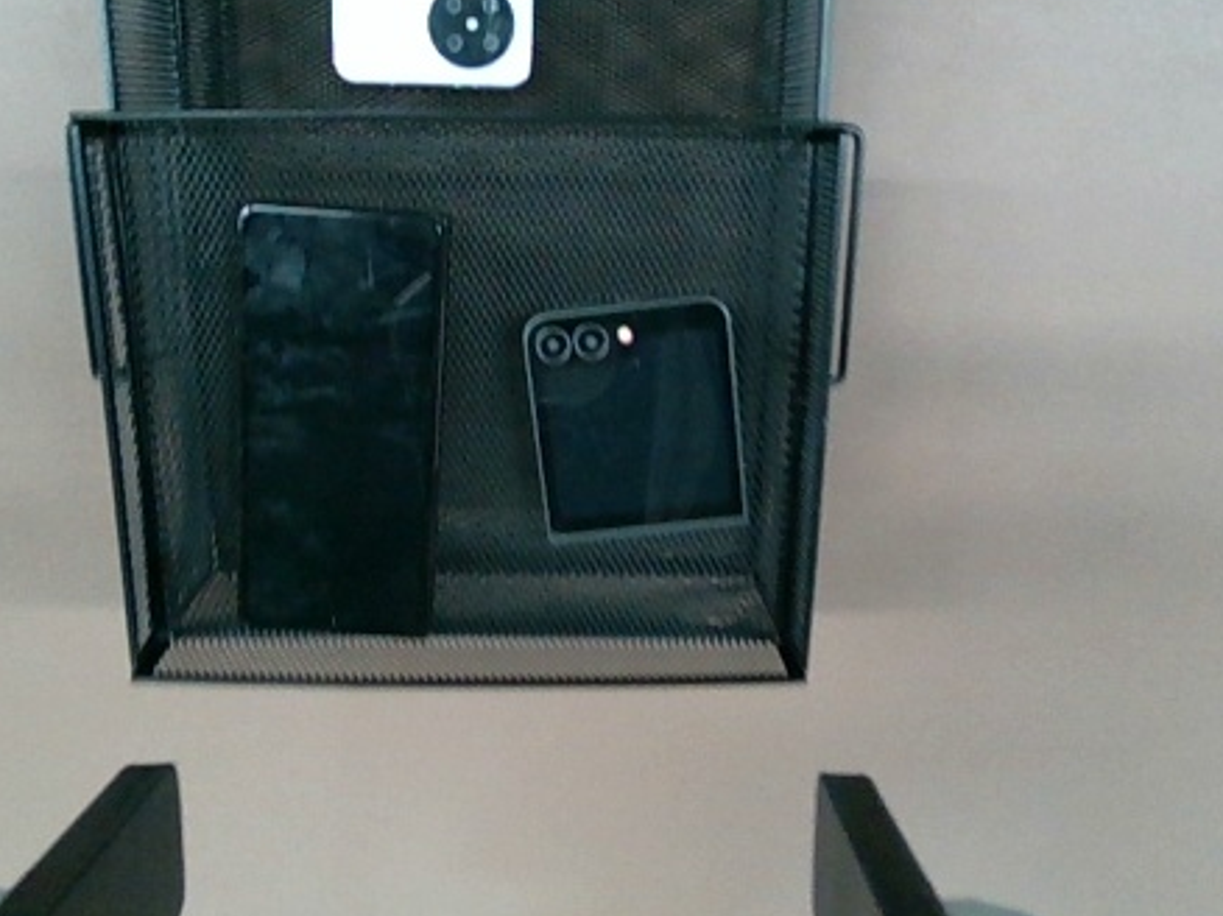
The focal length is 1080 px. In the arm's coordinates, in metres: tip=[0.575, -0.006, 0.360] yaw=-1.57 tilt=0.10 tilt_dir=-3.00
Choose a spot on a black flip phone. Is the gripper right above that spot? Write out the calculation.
Black flip phone: pixel (339, 283)
Where the gripper would land: (532, 437)
Error right in the picture ≈ -0.064 m
Error up in the picture ≈ 0.055 m
Picture right, in the arm's axes = (cos(yaw), sin(yaw)) = (cos(-1.57), sin(-1.57)) = (0.001, -1.000)
Picture up, in the arm's axes = (-sin(yaw), cos(yaw)) = (1.000, 0.001)
Move = error right × picture right + error up × picture up = -0.064 × (0.001, -1.000) + 0.055 × (1.000, 0.001) = (0.055, 0.064) m
New position = tip + move = (0.575, -0.006) + (0.055, 0.064) = (0.630, 0.058) m
Distance to move = √(0.055² + 0.064²) = 0.084 m
Lined up (within 0.02 m)? 0.084 ≥ 0.02, so no
